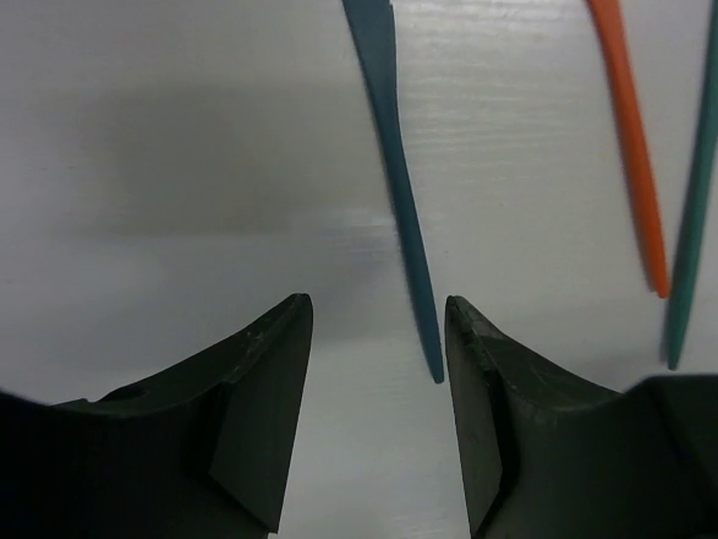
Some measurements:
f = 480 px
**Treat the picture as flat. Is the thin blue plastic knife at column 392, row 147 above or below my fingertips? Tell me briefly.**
The thin blue plastic knife at column 392, row 147 appears above the fingertips in the picture.

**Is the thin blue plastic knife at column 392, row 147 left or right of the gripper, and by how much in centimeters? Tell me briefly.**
My estimate is 0.7 centimeters to the right.

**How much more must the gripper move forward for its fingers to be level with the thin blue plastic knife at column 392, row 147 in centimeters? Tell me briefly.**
It's 4.6 centimeters.

